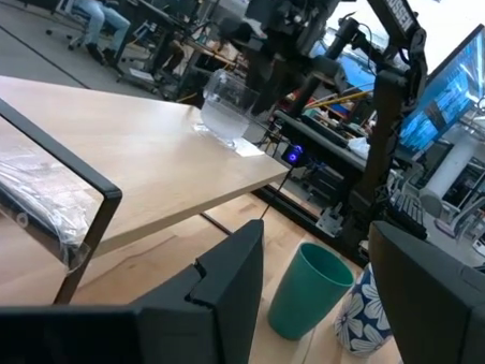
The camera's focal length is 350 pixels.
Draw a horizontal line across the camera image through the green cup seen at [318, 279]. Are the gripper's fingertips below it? No.
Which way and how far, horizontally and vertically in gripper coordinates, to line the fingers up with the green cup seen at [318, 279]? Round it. In gripper coordinates, pointing the fingers straight at the green cup seen at [318, 279] calls for a shift of 3 cm to the right and 20 cm down.
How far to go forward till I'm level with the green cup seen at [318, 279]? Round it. The approach depth from the fingertips to the green cup seen at [318, 279] is about 24 cm.
